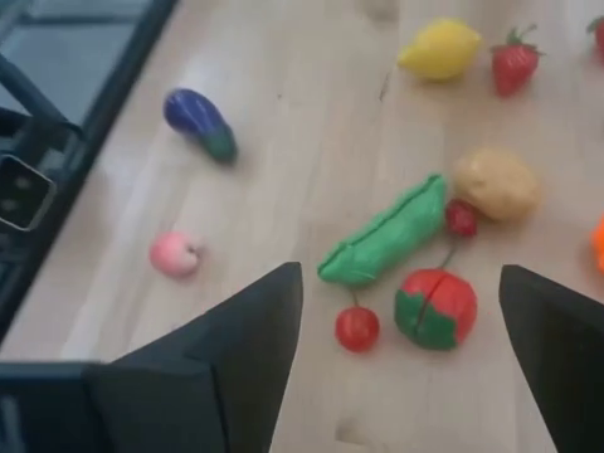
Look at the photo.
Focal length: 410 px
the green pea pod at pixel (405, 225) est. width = 3.0 cm
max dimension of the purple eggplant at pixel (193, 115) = 6.6 cm
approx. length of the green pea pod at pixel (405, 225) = 8.7 cm
